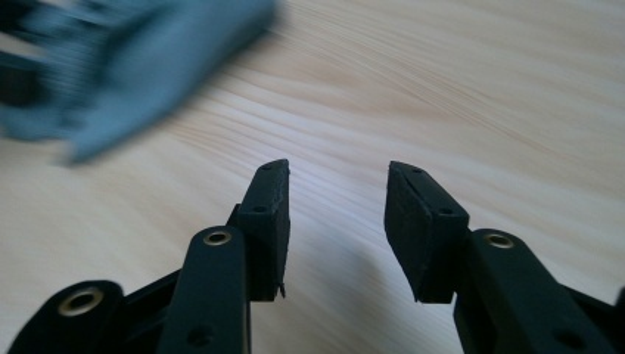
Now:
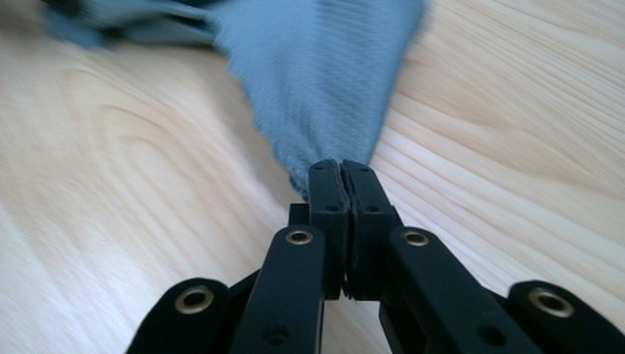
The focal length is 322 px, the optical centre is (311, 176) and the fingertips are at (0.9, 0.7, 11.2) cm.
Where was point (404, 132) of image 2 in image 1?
[257, 99]
